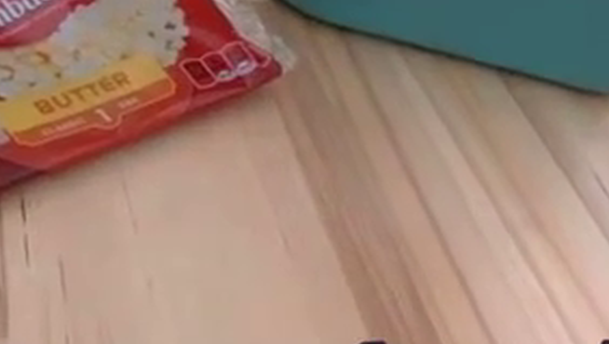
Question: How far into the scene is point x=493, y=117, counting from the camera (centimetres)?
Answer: 35.9 cm

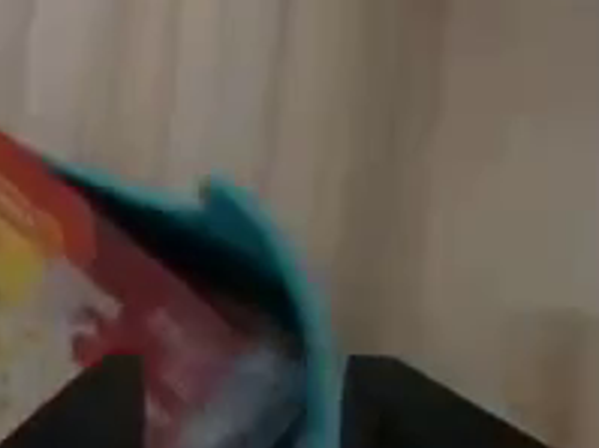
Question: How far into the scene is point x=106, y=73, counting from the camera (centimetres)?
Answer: 31.7 cm

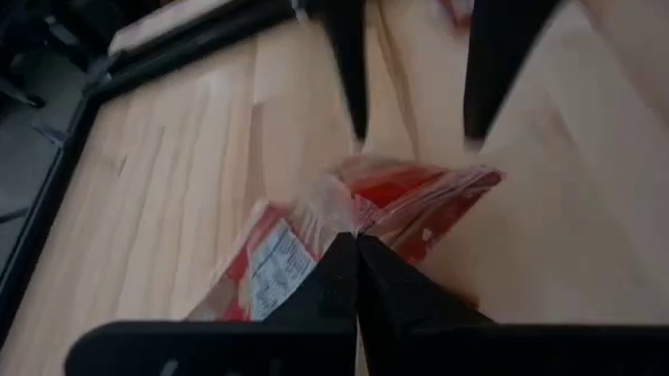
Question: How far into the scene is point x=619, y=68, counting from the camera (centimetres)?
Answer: 24.2 cm

